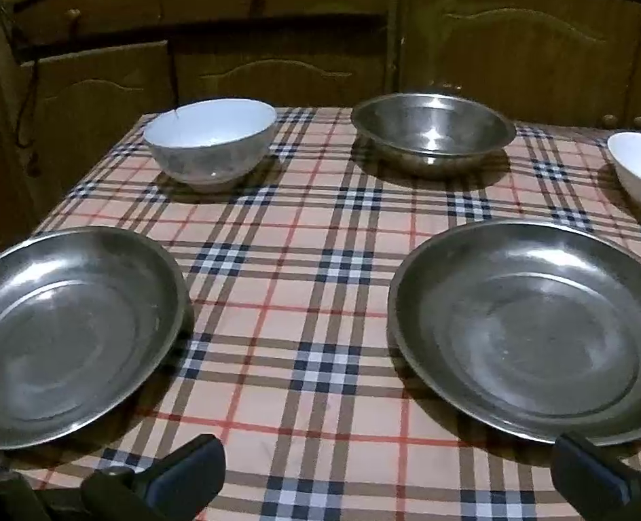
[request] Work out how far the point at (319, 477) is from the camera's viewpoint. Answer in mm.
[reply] 245 mm
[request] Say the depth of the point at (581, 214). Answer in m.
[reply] 0.440 m
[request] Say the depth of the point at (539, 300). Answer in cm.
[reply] 34.0 cm
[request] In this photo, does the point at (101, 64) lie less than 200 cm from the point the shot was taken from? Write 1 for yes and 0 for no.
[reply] 1
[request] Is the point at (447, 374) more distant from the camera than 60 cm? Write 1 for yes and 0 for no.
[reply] 0
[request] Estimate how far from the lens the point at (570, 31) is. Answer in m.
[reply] 0.651 m
